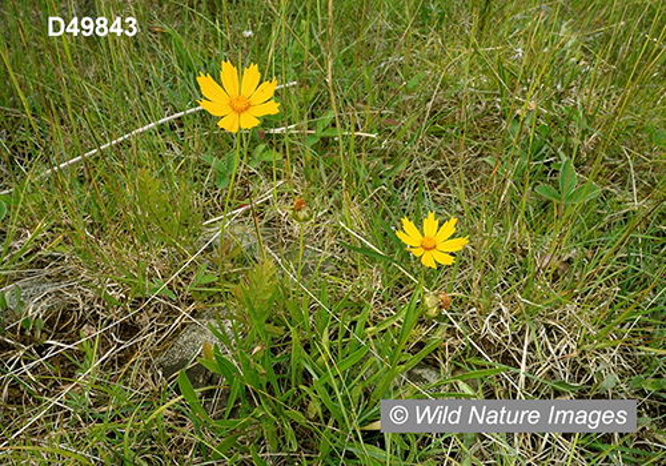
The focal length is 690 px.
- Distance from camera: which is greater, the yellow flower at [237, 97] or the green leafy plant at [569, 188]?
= green leafy plant
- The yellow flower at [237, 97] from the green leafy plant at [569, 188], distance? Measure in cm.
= 33.5
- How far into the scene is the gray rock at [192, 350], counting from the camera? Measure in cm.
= 60.9
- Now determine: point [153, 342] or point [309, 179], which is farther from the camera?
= point [309, 179]
